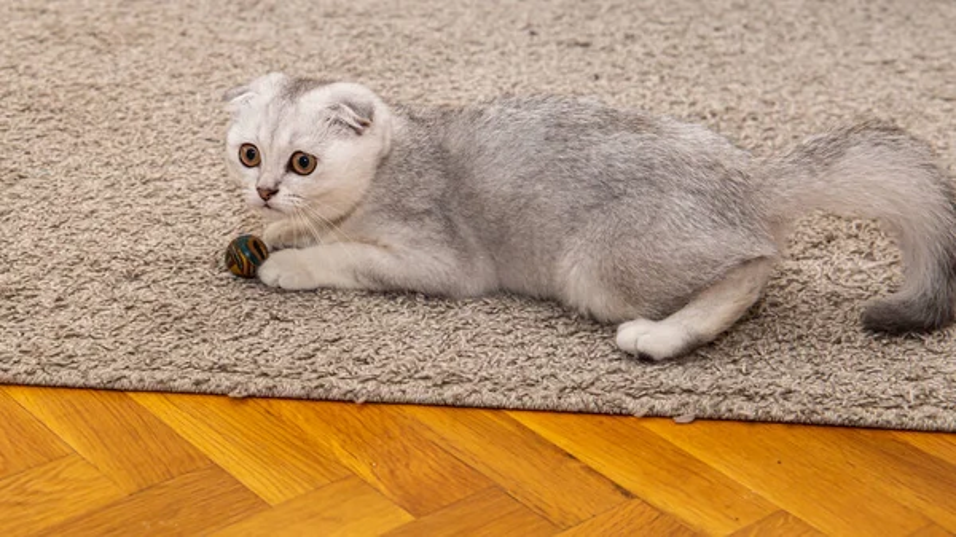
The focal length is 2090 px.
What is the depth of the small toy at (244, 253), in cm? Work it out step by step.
Edge pixels: (257, 236), (233, 274)
True span: about 2.5 cm
Span in pixels = sqrt((257 - 233)^2 + (274 - 236)^2) = 45 px
Distance = focal length * true span / span in pixels = 2090 * 2.5 / 45 = 116.1 cm
